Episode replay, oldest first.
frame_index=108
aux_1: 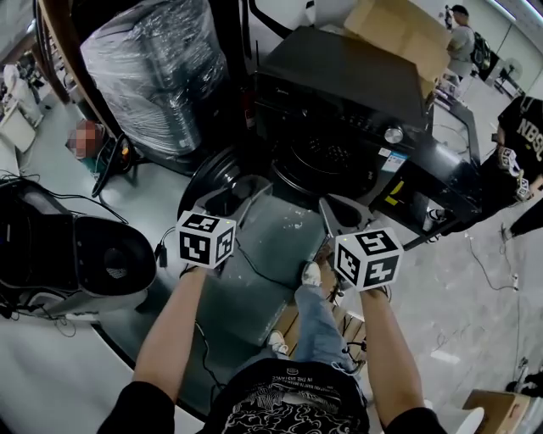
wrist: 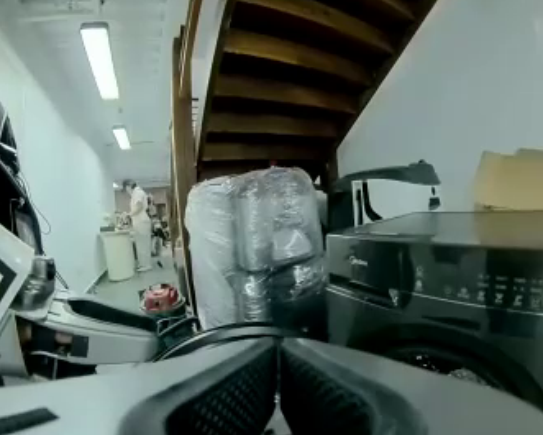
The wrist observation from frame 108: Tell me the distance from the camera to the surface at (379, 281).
1.5 ft

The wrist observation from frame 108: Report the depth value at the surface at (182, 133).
5.5 ft

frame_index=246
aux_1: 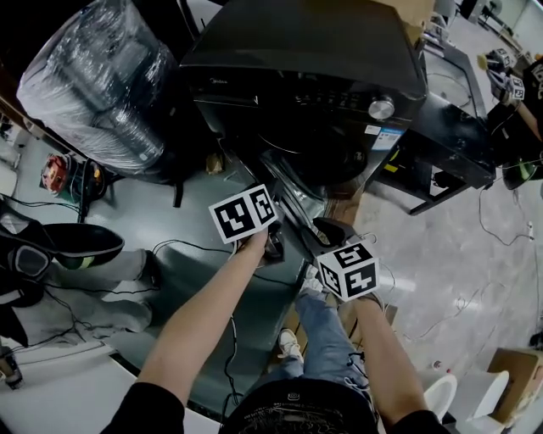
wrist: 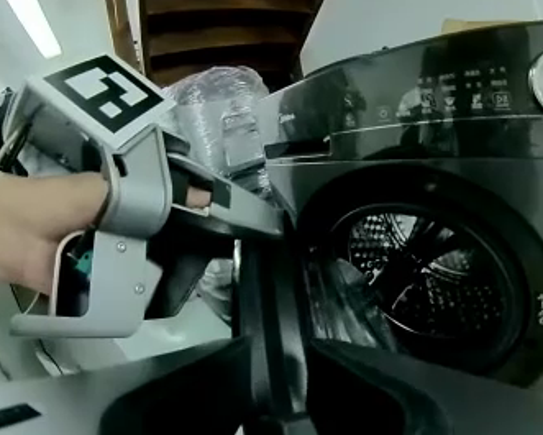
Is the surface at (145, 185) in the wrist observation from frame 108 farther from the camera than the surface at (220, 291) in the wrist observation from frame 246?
Yes

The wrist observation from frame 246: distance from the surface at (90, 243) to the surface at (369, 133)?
1.0 ft

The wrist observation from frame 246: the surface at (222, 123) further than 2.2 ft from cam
Yes

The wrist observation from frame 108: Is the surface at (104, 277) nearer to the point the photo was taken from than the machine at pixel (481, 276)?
No

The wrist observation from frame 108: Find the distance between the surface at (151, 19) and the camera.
5.1 ft

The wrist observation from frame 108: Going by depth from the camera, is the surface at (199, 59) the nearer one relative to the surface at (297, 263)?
No

